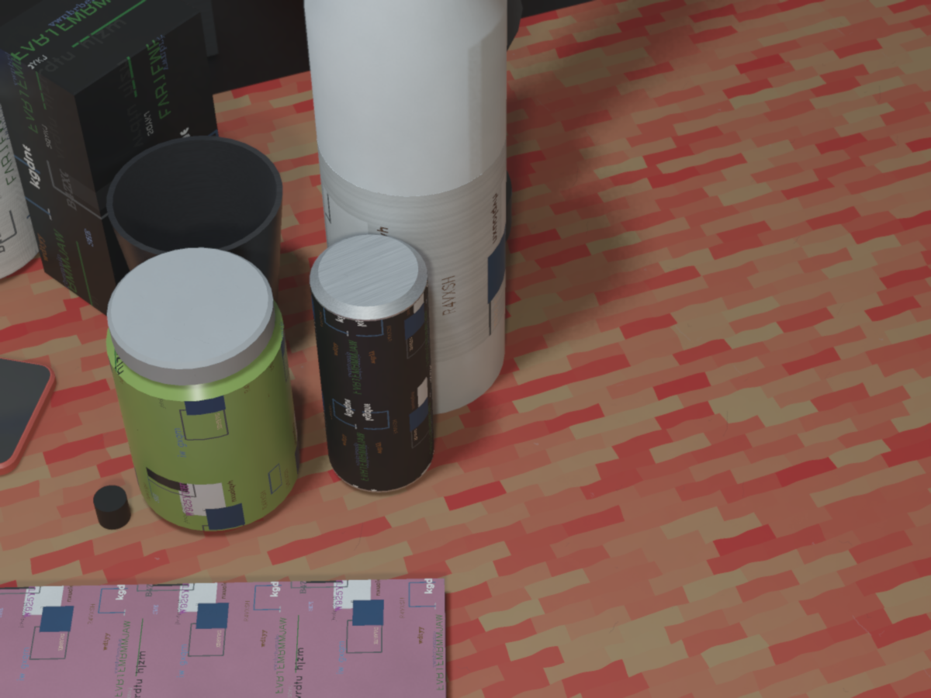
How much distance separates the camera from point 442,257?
0.867m

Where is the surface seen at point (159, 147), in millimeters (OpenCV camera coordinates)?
(-153, -101, 927)

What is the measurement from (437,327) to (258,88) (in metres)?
0.286

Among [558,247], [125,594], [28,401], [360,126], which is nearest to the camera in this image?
[360,126]

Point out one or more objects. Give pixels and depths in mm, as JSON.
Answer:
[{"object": "can", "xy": [374, 361], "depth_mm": 840}, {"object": "cap", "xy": [112, 507], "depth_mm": 895}]

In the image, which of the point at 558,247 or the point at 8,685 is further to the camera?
the point at 558,247

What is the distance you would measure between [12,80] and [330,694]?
33.5cm

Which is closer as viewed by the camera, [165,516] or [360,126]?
[360,126]

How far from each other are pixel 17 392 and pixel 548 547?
285mm

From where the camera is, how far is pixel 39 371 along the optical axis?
0.962m

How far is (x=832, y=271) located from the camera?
3.330 feet

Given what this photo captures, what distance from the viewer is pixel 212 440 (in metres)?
0.845

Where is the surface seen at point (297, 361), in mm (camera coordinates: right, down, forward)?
(-88, 7, 976)

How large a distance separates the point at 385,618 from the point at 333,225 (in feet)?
0.609

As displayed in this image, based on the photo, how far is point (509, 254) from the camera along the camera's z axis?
1.026m

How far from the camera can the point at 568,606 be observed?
34.35 inches

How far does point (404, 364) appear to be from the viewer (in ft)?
2.786

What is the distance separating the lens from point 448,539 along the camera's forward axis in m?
0.899
